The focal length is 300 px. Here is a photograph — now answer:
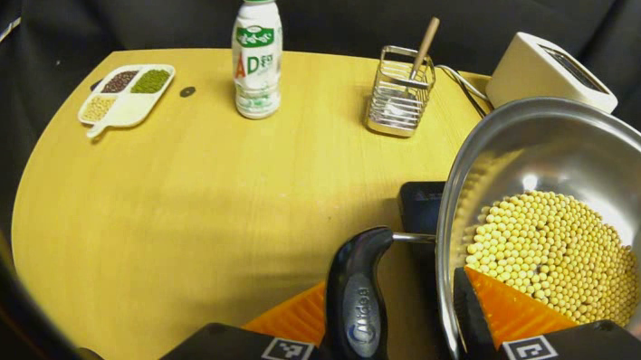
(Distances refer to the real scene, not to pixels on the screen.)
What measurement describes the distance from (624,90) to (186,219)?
1034 mm

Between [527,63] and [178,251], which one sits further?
[527,63]

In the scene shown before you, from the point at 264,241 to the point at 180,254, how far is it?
0.307 feet

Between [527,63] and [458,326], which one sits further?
[527,63]

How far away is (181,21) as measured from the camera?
0.49m

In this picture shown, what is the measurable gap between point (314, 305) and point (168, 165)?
0.30 metres

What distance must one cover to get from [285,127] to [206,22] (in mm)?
377

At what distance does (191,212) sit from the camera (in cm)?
29.8

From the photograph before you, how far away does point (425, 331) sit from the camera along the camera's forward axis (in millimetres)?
218

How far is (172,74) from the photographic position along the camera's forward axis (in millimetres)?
419

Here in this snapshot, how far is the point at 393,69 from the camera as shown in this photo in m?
0.39

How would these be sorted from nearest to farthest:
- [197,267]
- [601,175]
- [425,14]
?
[601,175], [197,267], [425,14]

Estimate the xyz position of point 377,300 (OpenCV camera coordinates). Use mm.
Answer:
(17, 49, 94)

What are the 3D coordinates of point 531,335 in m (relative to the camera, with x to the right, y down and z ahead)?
(0.060, 0.062, 0.063)

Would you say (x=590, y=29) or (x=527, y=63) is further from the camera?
(x=590, y=29)

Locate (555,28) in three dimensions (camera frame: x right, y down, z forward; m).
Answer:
(0.598, -0.454, 0.474)

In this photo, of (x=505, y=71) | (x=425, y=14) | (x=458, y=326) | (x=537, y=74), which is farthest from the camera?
(x=425, y=14)

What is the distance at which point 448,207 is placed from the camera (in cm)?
11.5

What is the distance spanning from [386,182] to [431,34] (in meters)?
0.25

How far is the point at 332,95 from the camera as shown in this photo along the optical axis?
44.7cm

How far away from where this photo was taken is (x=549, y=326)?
0.209ft

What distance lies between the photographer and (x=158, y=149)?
0.35 metres

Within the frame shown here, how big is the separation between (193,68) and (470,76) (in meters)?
0.57
